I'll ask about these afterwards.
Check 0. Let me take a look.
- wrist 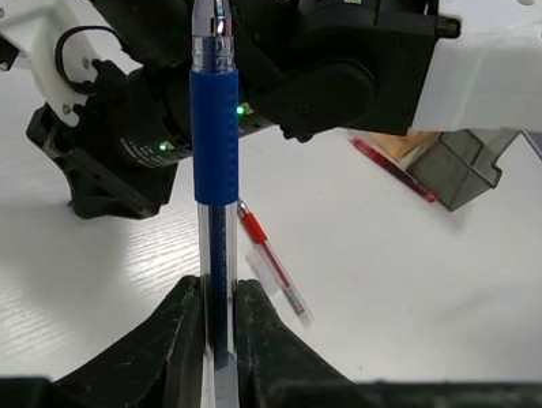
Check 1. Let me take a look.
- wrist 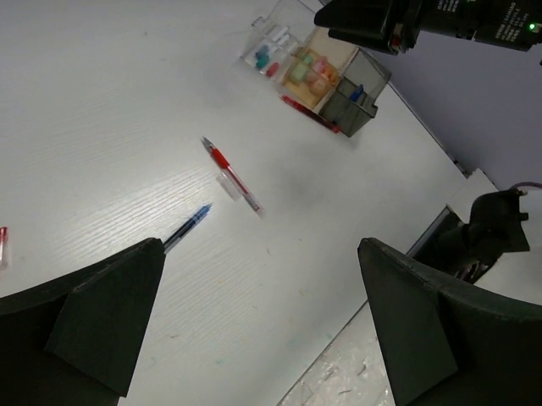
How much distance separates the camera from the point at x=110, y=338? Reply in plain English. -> The estimated depth of the point at x=110, y=338 from the camera is 103 millimetres.
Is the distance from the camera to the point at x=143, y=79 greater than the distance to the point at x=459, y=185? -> no
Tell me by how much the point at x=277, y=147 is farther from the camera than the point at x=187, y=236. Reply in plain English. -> The depth of the point at x=277, y=147 exceeds that of the point at x=187, y=236 by 122 millimetres.
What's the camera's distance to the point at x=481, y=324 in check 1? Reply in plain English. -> The range from the camera to the point at x=481, y=324 in check 1 is 62 millimetres.
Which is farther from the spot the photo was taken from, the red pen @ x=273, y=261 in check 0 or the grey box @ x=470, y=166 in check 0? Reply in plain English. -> Comparing the grey box @ x=470, y=166 in check 0 and the red pen @ x=273, y=261 in check 0, the more distant object is the grey box.
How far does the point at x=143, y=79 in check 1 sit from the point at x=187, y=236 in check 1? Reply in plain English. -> Taking depth into account, the point at x=187, y=236 in check 1 and the point at x=143, y=79 in check 1 are 235 millimetres apart.
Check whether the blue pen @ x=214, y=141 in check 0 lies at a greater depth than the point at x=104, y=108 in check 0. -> no
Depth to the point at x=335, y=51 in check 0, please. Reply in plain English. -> The camera depth at the point at x=335, y=51 in check 0 is 238 millimetres.
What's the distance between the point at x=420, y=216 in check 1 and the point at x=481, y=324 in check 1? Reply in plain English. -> The straight-line distance between the point at x=420, y=216 in check 1 and the point at x=481, y=324 in check 1 is 571 millimetres.
